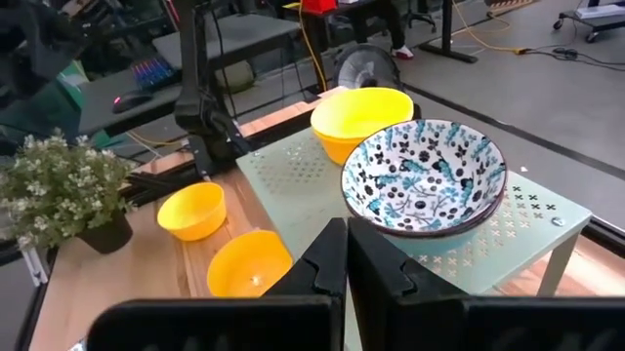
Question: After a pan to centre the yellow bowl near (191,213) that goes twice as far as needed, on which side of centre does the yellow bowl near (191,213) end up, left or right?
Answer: right

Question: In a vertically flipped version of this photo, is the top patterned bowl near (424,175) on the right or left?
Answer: right

